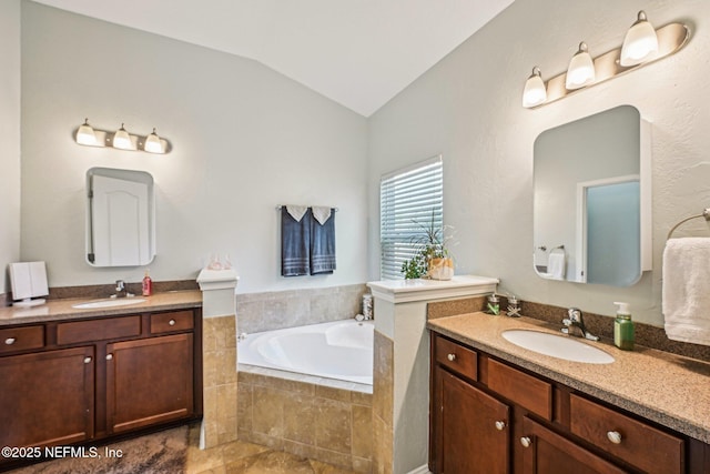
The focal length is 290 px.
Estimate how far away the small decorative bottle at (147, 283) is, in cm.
234.0
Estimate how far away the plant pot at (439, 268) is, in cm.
185.3
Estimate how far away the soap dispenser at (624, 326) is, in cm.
119.6
